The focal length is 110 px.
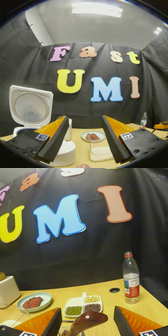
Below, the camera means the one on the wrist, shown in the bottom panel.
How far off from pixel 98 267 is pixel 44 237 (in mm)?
404

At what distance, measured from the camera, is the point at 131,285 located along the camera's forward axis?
35.3 centimetres

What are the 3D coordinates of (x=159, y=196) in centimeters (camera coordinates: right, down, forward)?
(45.2, -40.5, 47.1)

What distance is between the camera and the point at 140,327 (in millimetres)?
71

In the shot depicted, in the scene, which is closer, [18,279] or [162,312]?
[162,312]

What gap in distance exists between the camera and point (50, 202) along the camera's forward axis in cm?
65.8

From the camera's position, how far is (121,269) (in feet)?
2.048

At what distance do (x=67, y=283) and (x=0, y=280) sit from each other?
0.441 m

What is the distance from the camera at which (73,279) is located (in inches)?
25.98

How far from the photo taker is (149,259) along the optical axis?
1.917 feet

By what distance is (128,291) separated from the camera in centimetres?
36.2

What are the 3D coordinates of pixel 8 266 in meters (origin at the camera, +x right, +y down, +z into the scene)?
(-0.609, 0.118, 0.721)

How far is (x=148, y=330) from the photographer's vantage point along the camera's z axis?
61mm

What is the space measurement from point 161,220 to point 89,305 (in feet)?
2.095

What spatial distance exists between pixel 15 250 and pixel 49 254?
0.297 metres

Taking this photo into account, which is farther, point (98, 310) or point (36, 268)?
point (36, 268)

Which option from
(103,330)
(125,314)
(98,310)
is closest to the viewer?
(125,314)

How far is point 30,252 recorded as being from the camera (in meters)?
0.690

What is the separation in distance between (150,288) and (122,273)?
0.248 meters

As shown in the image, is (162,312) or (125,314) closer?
(125,314)

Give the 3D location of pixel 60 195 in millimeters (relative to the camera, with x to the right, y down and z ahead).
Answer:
(-162, -440, 647)

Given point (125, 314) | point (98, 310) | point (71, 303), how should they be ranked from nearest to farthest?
point (125, 314)
point (98, 310)
point (71, 303)

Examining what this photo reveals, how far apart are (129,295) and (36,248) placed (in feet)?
2.044
